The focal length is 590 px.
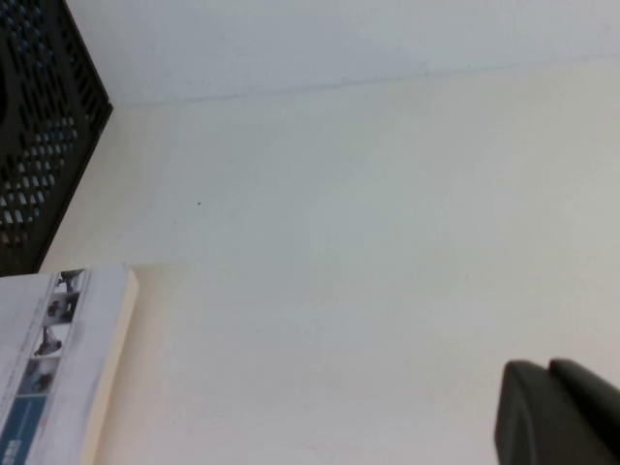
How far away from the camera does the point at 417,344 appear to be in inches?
15.40

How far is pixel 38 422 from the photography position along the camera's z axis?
353mm

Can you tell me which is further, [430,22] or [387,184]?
[430,22]

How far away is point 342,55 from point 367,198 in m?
0.18

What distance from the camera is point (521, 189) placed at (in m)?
0.48

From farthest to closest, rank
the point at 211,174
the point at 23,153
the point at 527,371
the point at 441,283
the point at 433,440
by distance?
the point at 211,174, the point at 23,153, the point at 441,283, the point at 433,440, the point at 527,371

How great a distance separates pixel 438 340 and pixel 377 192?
15.3 cm

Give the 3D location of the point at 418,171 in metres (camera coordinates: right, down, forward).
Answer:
(0.096, -0.064, 0.506)

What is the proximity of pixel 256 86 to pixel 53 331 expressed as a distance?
13.26 inches

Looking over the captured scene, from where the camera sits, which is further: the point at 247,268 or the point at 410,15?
the point at 410,15

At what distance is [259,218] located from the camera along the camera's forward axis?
0.49m

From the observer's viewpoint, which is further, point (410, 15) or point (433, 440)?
point (410, 15)

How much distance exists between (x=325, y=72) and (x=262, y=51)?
0.07m

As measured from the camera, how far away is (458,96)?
57.3cm

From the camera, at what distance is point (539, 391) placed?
0.10 m

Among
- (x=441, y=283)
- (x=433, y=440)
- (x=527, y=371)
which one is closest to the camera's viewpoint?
(x=527, y=371)

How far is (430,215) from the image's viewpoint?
18.49 inches

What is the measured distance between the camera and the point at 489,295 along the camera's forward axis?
0.41 m

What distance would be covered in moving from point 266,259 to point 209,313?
0.06 m

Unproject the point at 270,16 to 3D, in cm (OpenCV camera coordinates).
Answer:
(-3.5, -21.9, 56.5)

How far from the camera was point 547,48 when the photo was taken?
0.58 metres

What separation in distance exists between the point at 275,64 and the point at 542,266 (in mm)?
334

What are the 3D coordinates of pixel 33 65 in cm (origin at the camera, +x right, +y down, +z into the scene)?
(-23.1, -15.2, 50.0)
